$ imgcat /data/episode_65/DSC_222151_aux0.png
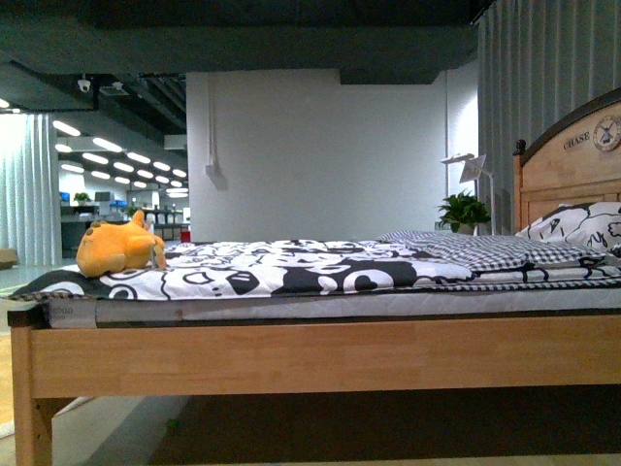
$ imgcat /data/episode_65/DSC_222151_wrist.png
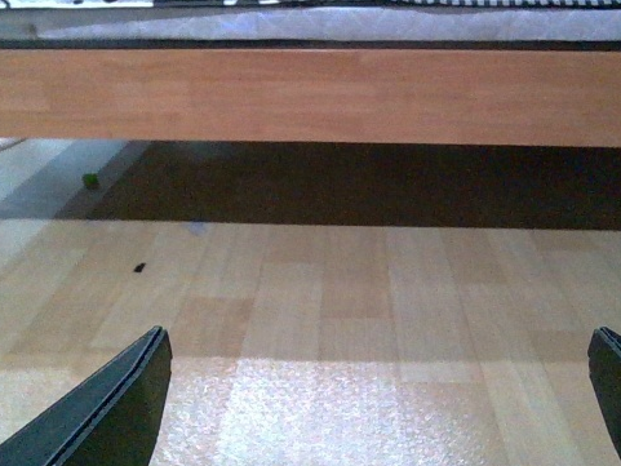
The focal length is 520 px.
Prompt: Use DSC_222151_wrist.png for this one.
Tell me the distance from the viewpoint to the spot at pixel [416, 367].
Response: 823 millimetres

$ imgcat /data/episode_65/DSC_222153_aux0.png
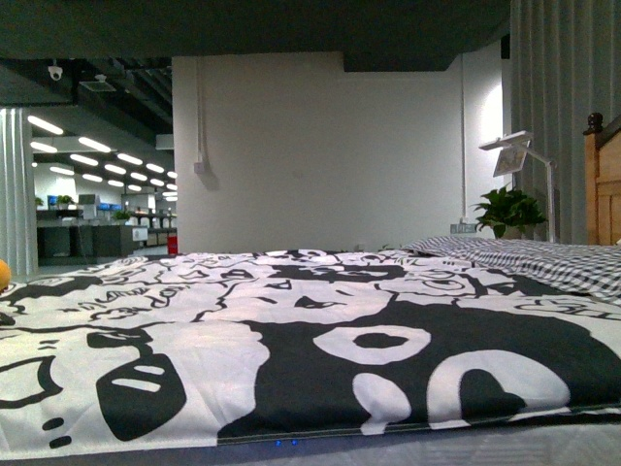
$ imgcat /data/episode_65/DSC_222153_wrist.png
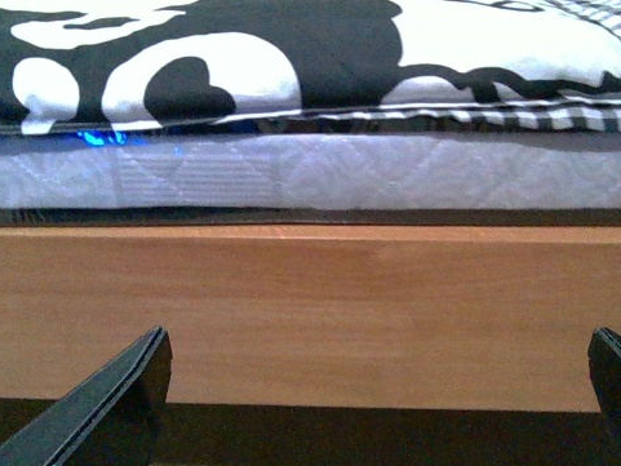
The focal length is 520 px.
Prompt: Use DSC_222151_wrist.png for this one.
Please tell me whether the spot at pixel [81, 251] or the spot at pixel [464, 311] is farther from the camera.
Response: the spot at pixel [81, 251]

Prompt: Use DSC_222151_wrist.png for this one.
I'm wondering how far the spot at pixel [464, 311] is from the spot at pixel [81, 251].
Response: 809 millimetres

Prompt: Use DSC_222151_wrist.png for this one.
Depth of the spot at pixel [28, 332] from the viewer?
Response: 915 millimetres

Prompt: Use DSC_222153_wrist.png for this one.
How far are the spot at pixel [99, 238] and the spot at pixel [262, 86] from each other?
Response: 138 millimetres

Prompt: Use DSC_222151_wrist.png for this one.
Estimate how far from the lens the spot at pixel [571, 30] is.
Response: 846 millimetres

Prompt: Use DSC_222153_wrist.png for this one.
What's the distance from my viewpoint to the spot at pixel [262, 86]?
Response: 293 millimetres

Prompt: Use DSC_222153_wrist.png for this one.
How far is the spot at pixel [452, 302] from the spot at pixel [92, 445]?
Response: 286 millimetres

